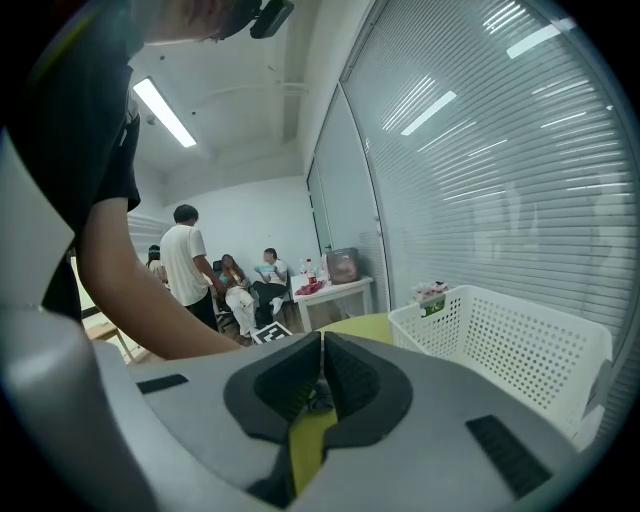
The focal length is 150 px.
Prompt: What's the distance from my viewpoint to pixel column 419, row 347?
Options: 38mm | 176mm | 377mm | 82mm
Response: 176mm

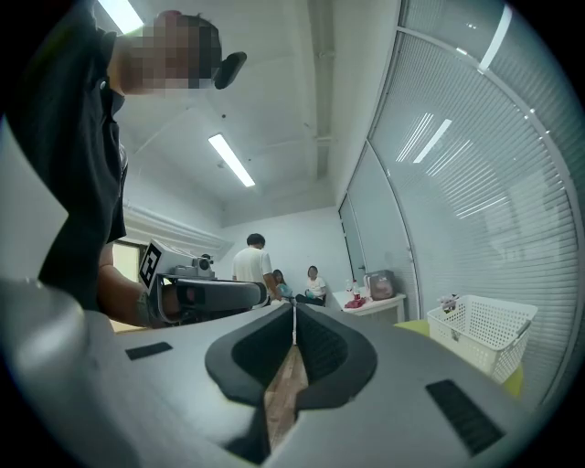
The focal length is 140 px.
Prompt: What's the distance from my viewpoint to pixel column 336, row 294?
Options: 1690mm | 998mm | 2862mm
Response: 1690mm

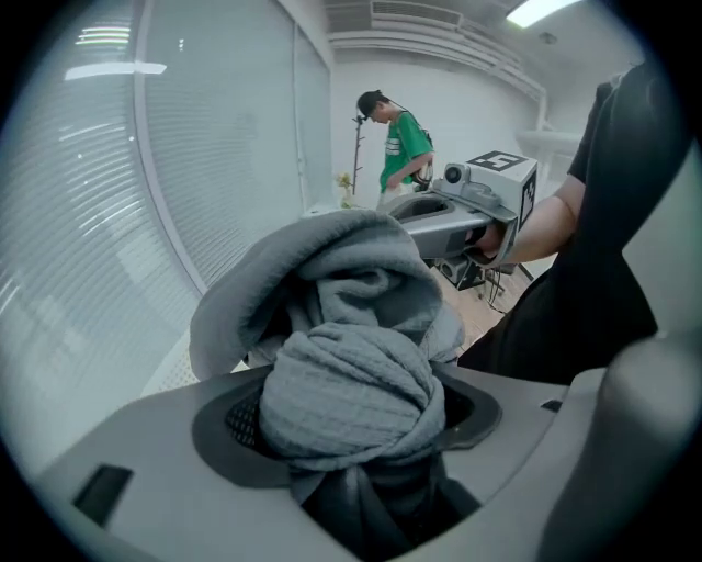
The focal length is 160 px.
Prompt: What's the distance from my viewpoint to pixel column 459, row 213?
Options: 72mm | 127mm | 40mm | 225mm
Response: 127mm

